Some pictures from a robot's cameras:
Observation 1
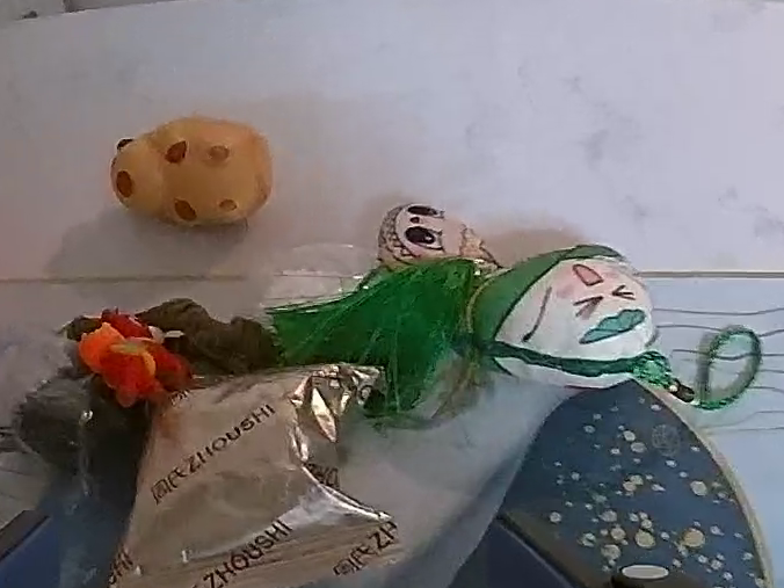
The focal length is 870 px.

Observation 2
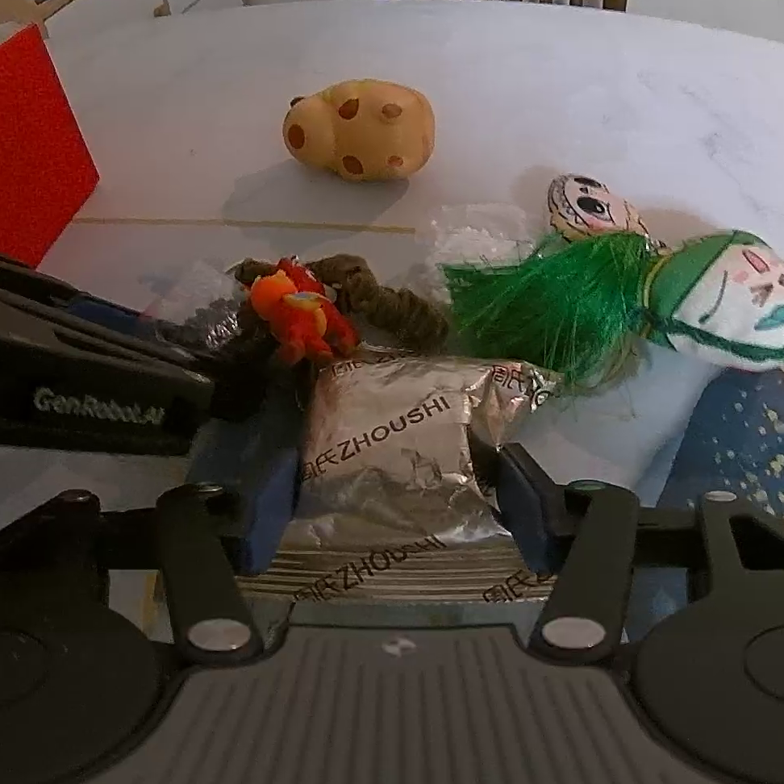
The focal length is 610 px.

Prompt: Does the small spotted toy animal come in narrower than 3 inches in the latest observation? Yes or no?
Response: Yes.

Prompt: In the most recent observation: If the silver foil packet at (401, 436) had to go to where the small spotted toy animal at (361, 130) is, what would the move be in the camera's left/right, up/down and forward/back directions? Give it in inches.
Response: 0.7 left, then 4.3 up, then 5.0 forward

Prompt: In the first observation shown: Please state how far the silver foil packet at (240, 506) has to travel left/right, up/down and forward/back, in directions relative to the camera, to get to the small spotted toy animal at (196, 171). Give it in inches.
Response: 0.9 left, then 4.6 up, then 4.8 forward

